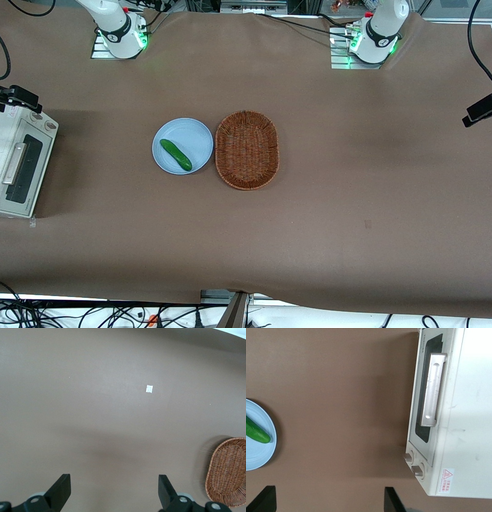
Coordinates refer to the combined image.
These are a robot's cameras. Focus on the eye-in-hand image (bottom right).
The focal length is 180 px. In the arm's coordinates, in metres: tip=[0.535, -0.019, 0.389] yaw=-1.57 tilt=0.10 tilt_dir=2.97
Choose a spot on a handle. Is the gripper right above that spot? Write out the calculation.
Handle: pixel (430, 389)
Going straight down, the gripper lands at: (344, 412)
Offset right in the picture ≈ 0.165 m
Offset up in the picture ≈ 0.071 m
Picture right, in the arm's axes = (cos(yaw), sin(yaw)) = (cos(-1.57), sin(-1.57)) = (0.001, -1.000)
Picture up, in the arm's axes = (-sin(yaw), cos(yaw)) = (1.000, 0.001)
Move = offset right × picture right + offset up × picture up = 0.165 × (0.001, -1.000) + 0.071 × (1.000, 0.001) = (0.071, -0.165) m
Goal = tip + move = (0.535, -0.019) + (0.071, -0.165) = (0.606, -0.184) m
Distance to move = √(0.071² + (-0.165)²) = 0.180 m
Lined up (within 0.02 m)? 0.180 ≥ 0.02, so no
